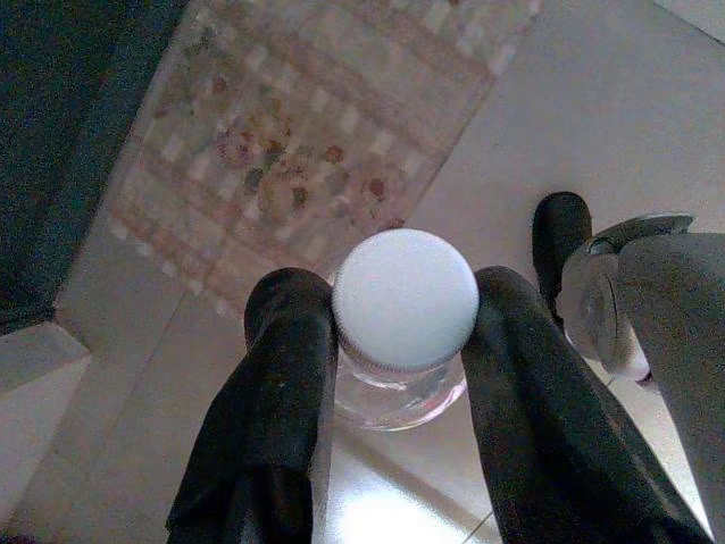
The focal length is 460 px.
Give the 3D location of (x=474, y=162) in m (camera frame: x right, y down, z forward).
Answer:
(0.148, -0.145, 0.610)

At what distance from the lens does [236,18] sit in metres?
0.624

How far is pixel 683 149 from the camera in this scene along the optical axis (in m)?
0.561

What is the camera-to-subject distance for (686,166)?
0.564 m

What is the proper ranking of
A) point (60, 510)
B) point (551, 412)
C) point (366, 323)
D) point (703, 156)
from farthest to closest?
1. point (60, 510)
2. point (703, 156)
3. point (366, 323)
4. point (551, 412)

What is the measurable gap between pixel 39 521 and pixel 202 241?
67.2 cm

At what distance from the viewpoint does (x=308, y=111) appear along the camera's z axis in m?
0.633

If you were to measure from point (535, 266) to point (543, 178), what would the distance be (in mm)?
114

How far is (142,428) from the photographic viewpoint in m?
0.802

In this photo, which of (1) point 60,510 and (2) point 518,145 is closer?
(2) point 518,145

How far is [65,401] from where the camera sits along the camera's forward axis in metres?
0.796

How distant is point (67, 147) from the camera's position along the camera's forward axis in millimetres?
605

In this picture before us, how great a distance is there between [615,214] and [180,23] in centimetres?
63.9

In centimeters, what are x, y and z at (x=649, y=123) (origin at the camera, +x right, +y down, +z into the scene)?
(35.4, -18.4, 56.2)

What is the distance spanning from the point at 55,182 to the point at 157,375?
0.337 meters

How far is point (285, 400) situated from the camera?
61 mm

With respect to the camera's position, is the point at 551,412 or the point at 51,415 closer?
the point at 551,412
